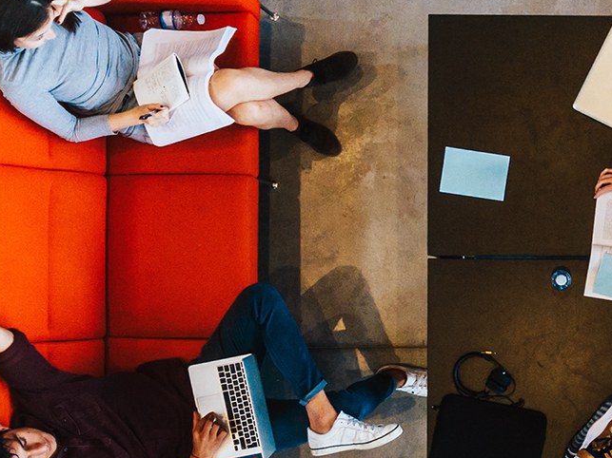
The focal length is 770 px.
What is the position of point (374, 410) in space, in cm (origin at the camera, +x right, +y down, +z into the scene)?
(29, 72, 307)

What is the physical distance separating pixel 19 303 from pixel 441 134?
4.74ft

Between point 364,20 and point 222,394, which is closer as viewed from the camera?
point 222,394

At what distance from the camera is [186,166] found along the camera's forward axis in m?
2.98

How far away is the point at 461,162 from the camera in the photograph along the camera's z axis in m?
2.43

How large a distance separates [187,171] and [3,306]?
0.73 m

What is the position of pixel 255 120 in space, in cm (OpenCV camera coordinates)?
(-16, -39, 292)

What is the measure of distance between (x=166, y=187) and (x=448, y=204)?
108 cm

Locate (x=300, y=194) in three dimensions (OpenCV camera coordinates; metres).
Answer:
(0.00, -0.14, 3.30)

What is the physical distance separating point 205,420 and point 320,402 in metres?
0.39

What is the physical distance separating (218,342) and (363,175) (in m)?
0.94

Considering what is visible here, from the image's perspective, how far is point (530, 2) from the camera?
306 centimetres

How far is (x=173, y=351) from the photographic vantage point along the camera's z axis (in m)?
2.94

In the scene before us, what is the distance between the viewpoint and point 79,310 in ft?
9.64

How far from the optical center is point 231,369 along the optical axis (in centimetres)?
273

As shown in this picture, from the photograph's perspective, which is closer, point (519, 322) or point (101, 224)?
point (519, 322)

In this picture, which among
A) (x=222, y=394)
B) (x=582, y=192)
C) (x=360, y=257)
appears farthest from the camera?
(x=360, y=257)

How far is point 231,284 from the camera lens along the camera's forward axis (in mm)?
2891

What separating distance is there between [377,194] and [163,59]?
0.96 meters

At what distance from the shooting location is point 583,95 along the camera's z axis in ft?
7.69

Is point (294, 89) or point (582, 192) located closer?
point (582, 192)

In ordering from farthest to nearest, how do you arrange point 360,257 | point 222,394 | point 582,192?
point 360,257 → point 222,394 → point 582,192

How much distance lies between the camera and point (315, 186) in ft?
10.8
